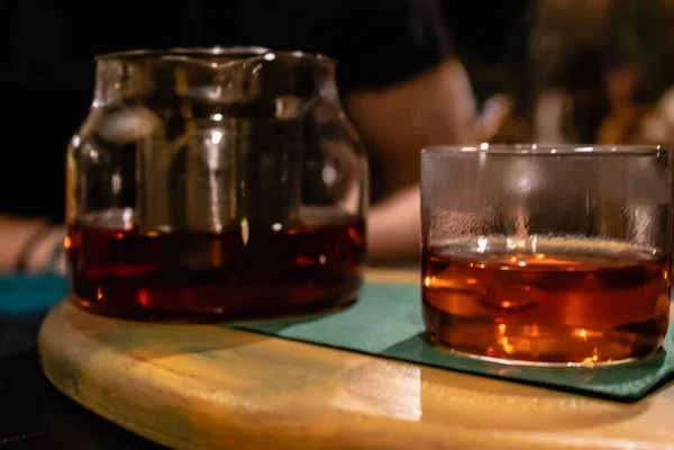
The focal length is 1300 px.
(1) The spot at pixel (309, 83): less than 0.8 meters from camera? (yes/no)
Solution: yes
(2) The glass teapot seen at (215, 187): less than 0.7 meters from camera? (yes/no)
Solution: yes
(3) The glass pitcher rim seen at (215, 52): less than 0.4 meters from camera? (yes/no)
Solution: no
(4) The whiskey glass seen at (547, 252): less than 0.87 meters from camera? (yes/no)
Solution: yes
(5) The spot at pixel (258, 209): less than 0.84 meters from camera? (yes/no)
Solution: yes
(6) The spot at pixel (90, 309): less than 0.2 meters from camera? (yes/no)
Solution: no
